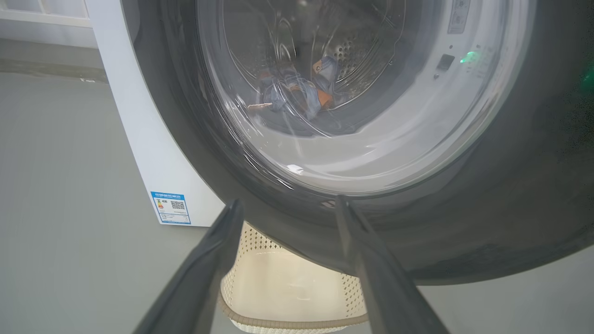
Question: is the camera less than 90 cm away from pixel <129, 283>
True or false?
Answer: true

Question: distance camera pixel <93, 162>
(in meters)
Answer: roughly 0.645 m

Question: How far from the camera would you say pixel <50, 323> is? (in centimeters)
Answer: roughly 35.5 cm

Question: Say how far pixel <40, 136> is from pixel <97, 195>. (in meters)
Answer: roughly 0.359 m

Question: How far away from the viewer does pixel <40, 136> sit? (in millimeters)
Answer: roughly 680 mm

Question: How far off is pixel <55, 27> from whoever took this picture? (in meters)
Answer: roughly 0.950 m

